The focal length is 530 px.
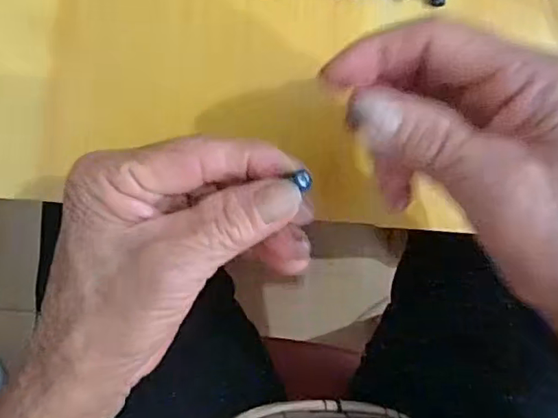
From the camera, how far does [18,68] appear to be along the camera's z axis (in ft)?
0.816

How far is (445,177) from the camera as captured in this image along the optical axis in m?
0.177

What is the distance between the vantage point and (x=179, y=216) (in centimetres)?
19.5

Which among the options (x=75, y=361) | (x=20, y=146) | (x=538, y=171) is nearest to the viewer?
(x=538, y=171)

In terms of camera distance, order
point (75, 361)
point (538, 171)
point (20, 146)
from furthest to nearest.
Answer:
point (20, 146) > point (75, 361) > point (538, 171)

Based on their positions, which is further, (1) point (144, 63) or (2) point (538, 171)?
(1) point (144, 63)

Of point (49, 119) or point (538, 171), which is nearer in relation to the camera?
point (538, 171)

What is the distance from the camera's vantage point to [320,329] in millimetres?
788

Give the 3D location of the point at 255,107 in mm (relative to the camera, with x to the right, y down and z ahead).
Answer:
(-12, -52, 262)

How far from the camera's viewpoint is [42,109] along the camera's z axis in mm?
251

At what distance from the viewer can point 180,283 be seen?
0.614ft

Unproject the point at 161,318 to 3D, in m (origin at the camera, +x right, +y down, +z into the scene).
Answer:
(-0.042, 0.038, 0.190)

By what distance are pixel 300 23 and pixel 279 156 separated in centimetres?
10.1

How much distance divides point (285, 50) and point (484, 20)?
0.109 m

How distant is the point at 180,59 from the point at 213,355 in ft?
0.684

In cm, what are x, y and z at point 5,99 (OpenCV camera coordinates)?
(-13.4, -5.4, 24.8)

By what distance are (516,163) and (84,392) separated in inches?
6.63

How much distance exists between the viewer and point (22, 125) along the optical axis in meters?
0.250

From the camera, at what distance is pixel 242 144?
0.197 metres

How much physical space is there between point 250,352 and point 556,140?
29.0cm

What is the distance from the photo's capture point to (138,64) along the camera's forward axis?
0.834 ft

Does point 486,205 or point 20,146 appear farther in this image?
point 20,146

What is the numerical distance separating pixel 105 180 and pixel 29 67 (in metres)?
0.101
